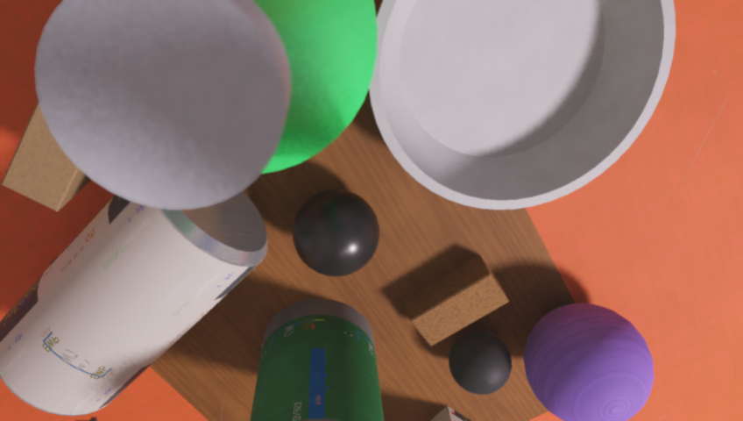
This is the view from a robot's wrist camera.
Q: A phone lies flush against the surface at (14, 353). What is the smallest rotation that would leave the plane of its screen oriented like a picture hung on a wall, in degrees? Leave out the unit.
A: 53
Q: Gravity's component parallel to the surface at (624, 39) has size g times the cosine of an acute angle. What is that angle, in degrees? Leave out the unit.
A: 36
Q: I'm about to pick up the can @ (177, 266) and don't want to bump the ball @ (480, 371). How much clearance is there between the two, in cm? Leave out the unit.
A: 12.6
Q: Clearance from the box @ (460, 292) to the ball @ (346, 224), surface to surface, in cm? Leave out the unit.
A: 4.7
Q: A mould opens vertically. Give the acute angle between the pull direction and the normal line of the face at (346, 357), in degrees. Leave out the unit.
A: 90
